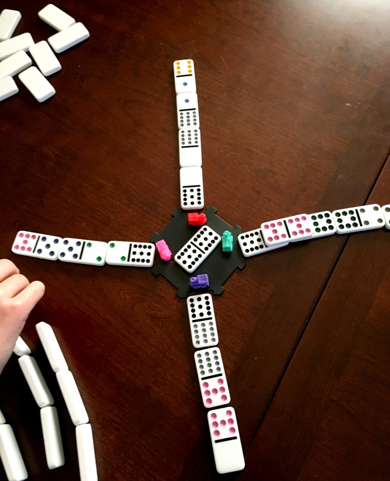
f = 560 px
[request] Find the true width of the domino with yellow dots at pixel (184, 76). Roughly is fine.
[reply] Around 0.02 m.
[request] How far from the camera would you say the domino at pixel (225, 440) is? Roughly is fine.
[reply] Around 0.50 m.
[request] I want to know how far the domino with green dots at pixel (130, 254) is from the camera. Roughly is fine.
[reply] Around 0.55 m.
[request] What is the direct line distance between the domino with yellow dots at pixel (184, 76) and the domino at pixel (225, 440)? Roughly is fine.
[reply] Around 0.38 m.
[request] distance from the domino with green dots at pixel (130, 254) to the domino with pink dots at pixel (287, 229)? Roughly is fine.
[reply] Around 0.16 m.
[request] 0.06 m of clearance, enough for the domino at pixel (225, 440)? True or false?
[reply] True.
[request] real length of the domino at pixel (225, 440)? Roughly is fine.
[reply] Around 0.06 m.
